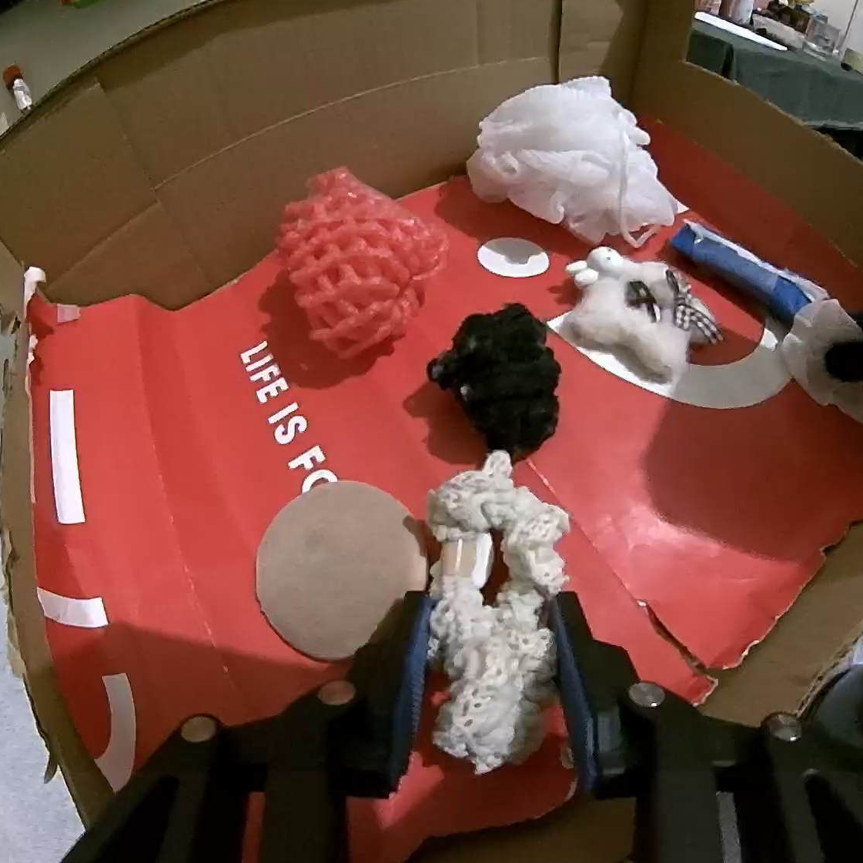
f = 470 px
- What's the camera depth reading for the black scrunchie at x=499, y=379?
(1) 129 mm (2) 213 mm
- (1)
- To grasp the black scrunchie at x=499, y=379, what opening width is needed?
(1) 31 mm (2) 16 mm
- (1)
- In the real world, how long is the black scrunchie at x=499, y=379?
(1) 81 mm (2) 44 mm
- (2)
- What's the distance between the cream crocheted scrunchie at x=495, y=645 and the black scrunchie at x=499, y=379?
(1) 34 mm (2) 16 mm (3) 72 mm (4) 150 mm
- (3)
